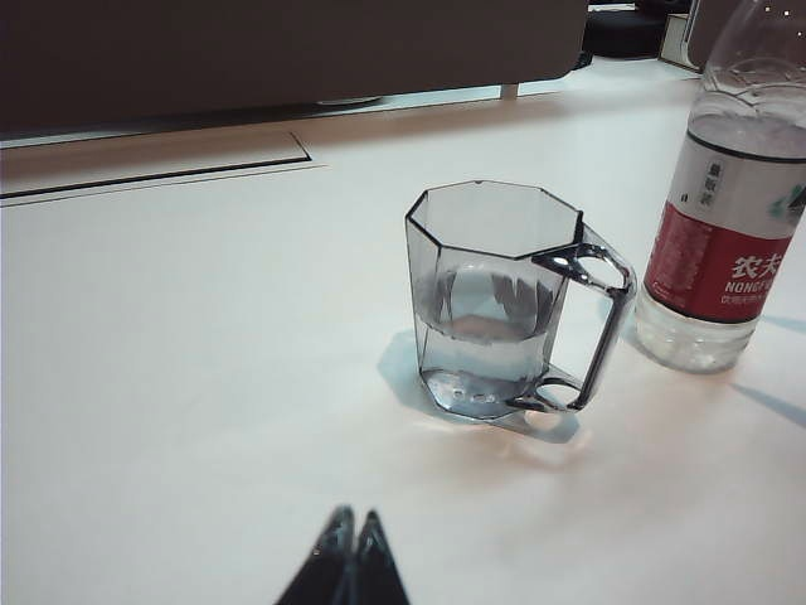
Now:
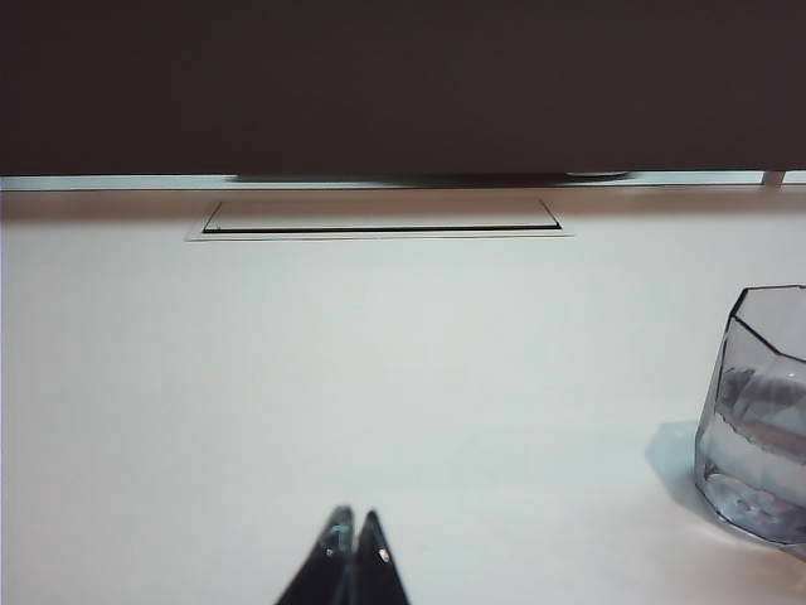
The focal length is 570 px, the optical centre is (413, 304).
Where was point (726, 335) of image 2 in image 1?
[407, 239]
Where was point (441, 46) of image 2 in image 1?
out of view
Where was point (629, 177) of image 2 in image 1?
[379, 102]
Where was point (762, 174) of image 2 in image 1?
[500, 88]
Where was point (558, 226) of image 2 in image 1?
[308, 157]
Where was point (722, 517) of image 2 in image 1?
[442, 408]
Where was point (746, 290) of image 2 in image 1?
[426, 192]
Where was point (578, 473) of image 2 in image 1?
[313, 399]
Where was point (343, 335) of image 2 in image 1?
[54, 309]
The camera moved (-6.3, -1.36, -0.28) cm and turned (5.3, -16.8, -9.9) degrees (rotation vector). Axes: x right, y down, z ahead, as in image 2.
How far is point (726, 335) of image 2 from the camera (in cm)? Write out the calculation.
Match in image 1: (407, 239)
Lens distortion: small
With the camera's turn undone = (407, 239) rotated by (-5.3, 16.8, 9.9) degrees = (585, 305)
Parallax in x = 585 - 726 = -141 px
Pixels from centre = 585 - 413 = 172 px
Depth = (focal length * move right - pixels from centre * move ahead) / parallax = (570 * (-6.3) - 172 * (-0.28)) / (-141) = (-3591 - (-48.16)) / (-141) = -3542.84 / (-141) = 25.1 cm
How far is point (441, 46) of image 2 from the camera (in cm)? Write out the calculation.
Match in image 1: out of view, so can't triangulate
Depth by eye ≈ 61.4 cm
